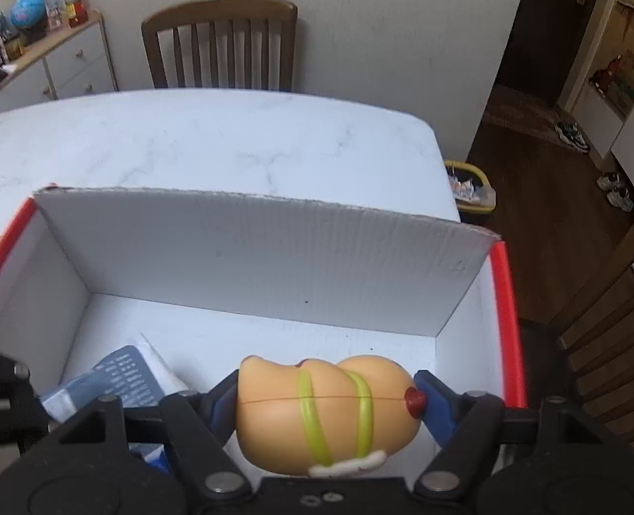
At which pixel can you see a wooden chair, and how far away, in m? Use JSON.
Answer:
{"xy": [219, 44], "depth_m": 0.936}

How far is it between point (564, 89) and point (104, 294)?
9.966 ft

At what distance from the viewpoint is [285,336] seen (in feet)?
0.79

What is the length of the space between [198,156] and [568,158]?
228.3cm

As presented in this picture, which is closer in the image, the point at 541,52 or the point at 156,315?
the point at 156,315

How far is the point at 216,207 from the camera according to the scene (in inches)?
6.95

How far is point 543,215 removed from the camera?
1464 mm

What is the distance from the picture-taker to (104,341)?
0.747 ft

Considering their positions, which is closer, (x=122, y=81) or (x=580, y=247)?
(x=122, y=81)

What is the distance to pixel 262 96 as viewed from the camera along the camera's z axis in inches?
17.75

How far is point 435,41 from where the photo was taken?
87.6cm

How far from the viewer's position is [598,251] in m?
1.34

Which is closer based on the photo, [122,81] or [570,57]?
[122,81]

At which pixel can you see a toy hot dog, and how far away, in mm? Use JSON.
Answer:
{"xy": [323, 413], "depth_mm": 101}

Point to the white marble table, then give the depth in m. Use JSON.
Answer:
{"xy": [195, 137], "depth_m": 0.388}

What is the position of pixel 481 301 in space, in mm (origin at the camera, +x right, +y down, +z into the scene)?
(79, 20, 163)

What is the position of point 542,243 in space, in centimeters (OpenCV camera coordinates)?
(95.5, -7.6, 135.1)

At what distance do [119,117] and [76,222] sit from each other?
12.85 inches

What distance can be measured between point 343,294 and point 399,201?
146mm

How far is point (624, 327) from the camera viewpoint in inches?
41.43
